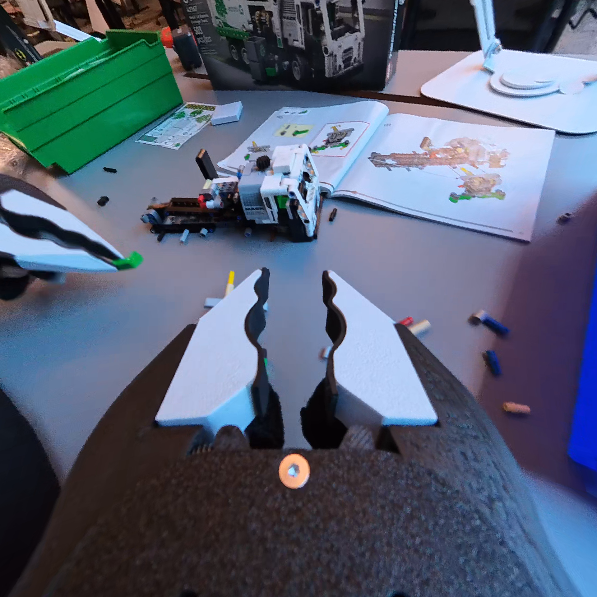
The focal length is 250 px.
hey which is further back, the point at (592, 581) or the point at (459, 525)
point at (592, 581)
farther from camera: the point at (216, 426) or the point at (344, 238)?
point at (344, 238)
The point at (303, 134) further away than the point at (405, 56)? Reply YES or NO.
NO
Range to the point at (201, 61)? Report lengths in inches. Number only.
24.0
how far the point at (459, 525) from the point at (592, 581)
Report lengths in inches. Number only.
6.6
